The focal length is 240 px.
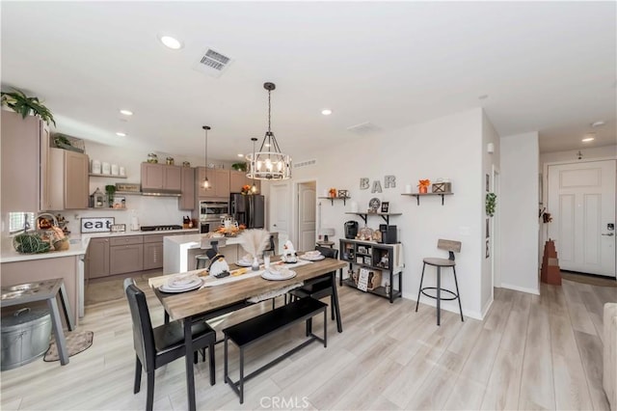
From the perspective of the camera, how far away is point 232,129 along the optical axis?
3979 mm

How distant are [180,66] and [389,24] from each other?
1.78m

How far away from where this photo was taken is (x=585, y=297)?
3.78m

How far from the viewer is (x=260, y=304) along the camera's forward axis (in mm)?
3473

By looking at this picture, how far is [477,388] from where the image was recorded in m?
1.93

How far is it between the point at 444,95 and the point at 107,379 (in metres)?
4.23

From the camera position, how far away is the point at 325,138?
173 inches

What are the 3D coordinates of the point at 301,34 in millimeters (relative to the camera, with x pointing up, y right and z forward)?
(1246, -53, 1780)

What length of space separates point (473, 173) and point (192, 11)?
3.41 meters

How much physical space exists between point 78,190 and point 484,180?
6.49 metres

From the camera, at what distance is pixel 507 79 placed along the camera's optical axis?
94.5 inches

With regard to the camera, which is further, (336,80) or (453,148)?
(453,148)

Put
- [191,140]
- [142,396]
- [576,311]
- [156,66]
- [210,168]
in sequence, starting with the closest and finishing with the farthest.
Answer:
[142,396], [156,66], [576,311], [191,140], [210,168]

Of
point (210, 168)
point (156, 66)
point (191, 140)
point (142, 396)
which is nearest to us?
point (142, 396)

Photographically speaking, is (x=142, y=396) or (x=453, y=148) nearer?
(x=142, y=396)

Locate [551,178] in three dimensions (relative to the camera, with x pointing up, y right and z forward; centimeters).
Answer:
(60, 527, 529)

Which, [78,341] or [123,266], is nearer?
[78,341]

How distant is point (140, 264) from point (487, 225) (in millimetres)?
6142

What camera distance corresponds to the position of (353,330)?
2.81 metres

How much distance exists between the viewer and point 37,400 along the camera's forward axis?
1.78 metres

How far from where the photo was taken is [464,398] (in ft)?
5.99

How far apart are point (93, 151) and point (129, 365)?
455cm

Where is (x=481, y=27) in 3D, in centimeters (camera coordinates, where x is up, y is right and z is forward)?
(124, 121, 171)
